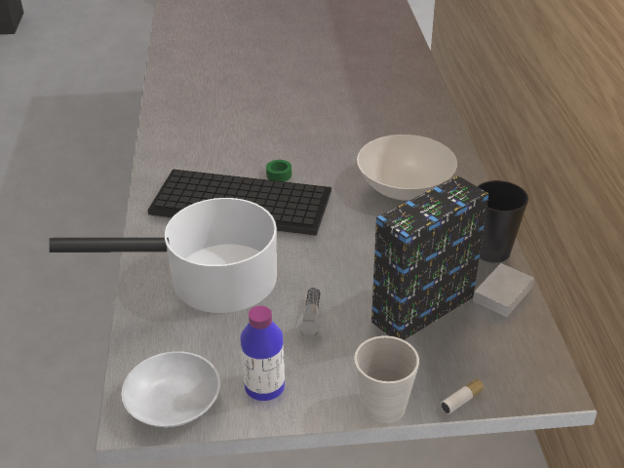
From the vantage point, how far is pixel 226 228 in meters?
1.38

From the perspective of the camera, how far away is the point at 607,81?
1.39 meters

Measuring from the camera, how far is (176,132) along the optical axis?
169.3 cm

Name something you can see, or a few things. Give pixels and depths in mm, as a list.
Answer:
- keyboard (273, 195): 1488 mm
- bottle (262, 356): 1086 mm

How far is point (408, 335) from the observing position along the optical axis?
122.7 cm

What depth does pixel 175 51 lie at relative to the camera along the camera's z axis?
198.2 centimetres

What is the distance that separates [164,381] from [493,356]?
466 mm

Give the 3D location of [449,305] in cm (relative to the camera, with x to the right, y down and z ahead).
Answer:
(20.7, 10.8, 126.3)

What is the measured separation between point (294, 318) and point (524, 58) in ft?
2.88

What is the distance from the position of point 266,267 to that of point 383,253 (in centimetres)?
20.3

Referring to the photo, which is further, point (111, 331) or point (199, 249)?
point (199, 249)

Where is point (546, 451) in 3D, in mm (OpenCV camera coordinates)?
(508, 472, 1821)

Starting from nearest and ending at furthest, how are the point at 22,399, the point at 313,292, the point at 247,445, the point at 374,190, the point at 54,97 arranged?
1. the point at 247,445
2. the point at 313,292
3. the point at 374,190
4. the point at 22,399
5. the point at 54,97

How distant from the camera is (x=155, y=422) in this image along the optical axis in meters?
1.10

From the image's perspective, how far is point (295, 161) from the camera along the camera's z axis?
160.5 centimetres

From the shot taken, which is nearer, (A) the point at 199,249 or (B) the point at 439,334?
(B) the point at 439,334

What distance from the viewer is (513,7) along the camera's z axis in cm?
184.9

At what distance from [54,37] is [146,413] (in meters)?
2.79
